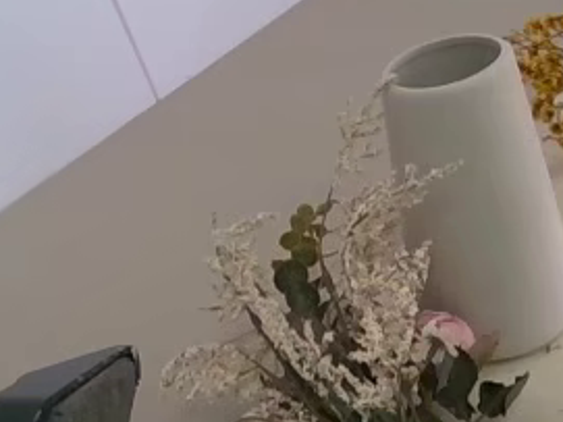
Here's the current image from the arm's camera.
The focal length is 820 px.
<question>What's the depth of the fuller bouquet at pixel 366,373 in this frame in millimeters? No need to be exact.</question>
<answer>330</answer>
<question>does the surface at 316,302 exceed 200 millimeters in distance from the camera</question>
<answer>yes</answer>
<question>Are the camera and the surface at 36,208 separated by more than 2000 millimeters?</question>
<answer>no</answer>
